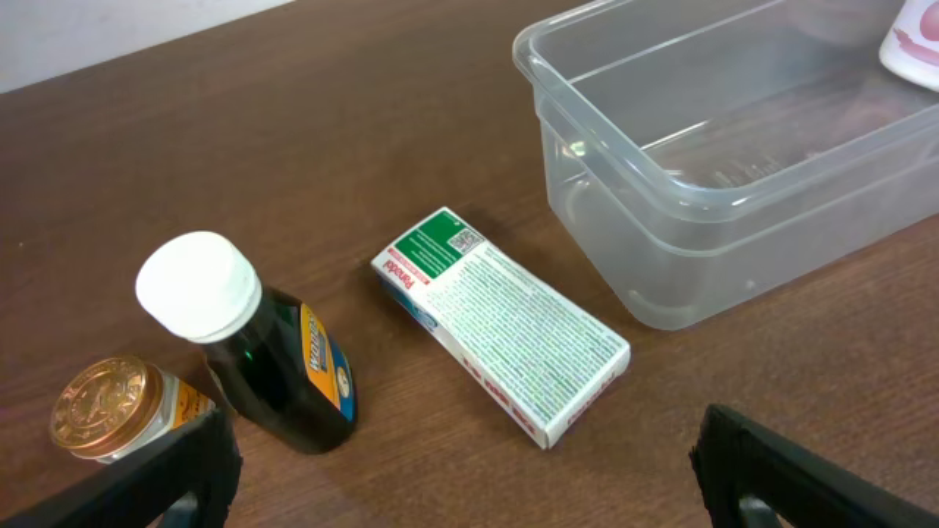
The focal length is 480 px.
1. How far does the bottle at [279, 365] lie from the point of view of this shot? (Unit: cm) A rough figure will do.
About 16 cm
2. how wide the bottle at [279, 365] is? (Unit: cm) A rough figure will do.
About 4 cm
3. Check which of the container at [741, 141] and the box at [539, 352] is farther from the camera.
The container
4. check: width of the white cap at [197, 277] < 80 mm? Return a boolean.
True
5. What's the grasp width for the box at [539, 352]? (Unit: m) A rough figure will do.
About 0.05 m
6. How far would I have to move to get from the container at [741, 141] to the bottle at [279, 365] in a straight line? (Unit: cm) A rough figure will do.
About 29 cm
